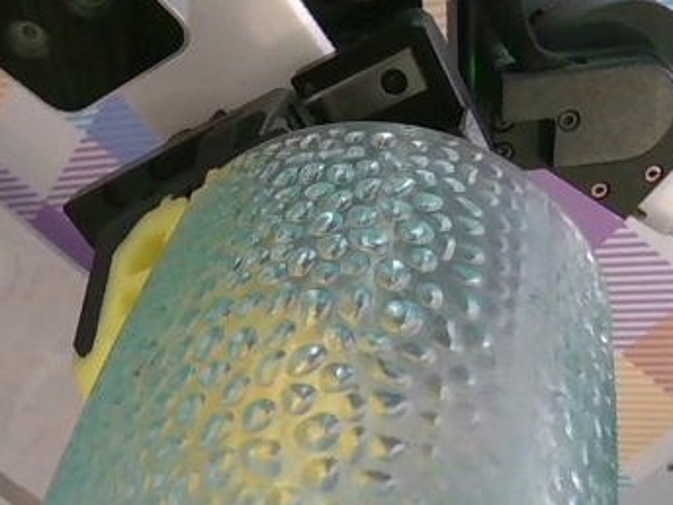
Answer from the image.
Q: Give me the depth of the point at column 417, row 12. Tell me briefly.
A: From the lens, the point at column 417, row 12 is about 18cm away.
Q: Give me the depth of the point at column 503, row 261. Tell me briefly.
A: From the lens, the point at column 503, row 261 is about 9cm away.
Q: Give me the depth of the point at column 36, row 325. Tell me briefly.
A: From the lens, the point at column 36, row 325 is about 62cm away.
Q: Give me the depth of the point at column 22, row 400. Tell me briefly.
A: From the lens, the point at column 22, row 400 is about 55cm away.
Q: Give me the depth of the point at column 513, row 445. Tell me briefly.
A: From the lens, the point at column 513, row 445 is about 8cm away.
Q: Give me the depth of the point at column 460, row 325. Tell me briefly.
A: From the lens, the point at column 460, row 325 is about 8cm away.
